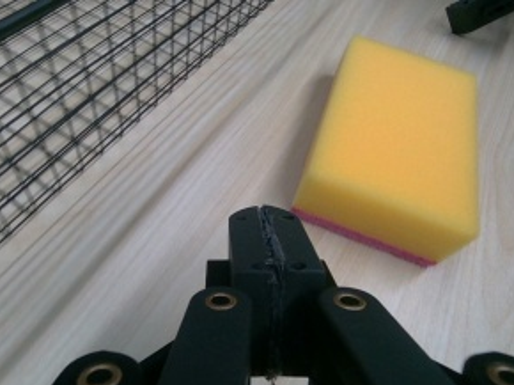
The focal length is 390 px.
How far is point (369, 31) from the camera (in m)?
0.265
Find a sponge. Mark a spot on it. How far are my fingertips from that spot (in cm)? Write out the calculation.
Where the fingertips would meet: at (259, 238), depth ≈ 11.4 cm
Sponge: at (396, 148), depth ≈ 16.8 cm
Forward = object depth − fingertip depth = 16.8 − 11.4 = 5.4 cm
Right of the fingertips ≈ 6.4 cm
Down from the fingertips ≈ -3.6 cm
Straight-line distance = √(forward² + right² + down²) = √(5.4² + 6.4² + (-3.6)²) = 9.1 cm
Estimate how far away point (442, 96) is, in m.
0.191
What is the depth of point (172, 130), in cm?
19.5
